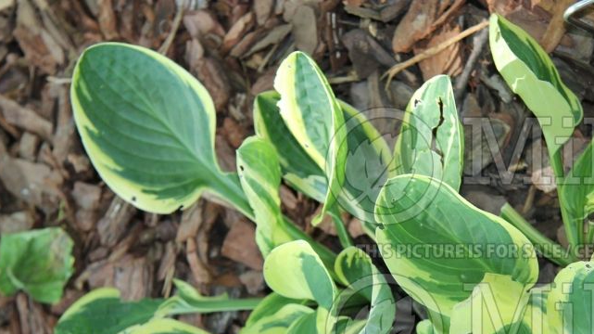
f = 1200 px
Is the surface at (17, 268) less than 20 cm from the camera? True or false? False.
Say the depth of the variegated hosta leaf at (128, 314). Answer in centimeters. The camera is 52.9 cm from the variegated hosta leaf at (128, 314).
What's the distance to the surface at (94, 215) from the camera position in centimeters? Depth: 58.2 cm.
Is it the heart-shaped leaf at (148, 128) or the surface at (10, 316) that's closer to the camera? The heart-shaped leaf at (148, 128) is closest.
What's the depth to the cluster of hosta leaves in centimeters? Roughly 47.6 cm from the viewpoint.
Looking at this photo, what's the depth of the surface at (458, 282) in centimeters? 42.2 cm, roughly.
